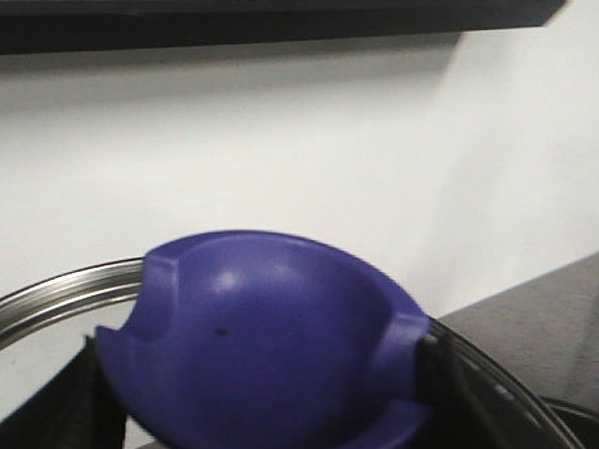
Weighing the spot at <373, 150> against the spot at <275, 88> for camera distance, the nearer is the spot at <275, 88>.
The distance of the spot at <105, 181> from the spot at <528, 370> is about 41.7 centimeters.
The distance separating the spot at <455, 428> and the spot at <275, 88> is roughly 35.3 centimeters.
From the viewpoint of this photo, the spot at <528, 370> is 59.4 centimeters away.
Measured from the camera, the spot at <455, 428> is 8.7 centimeters away.
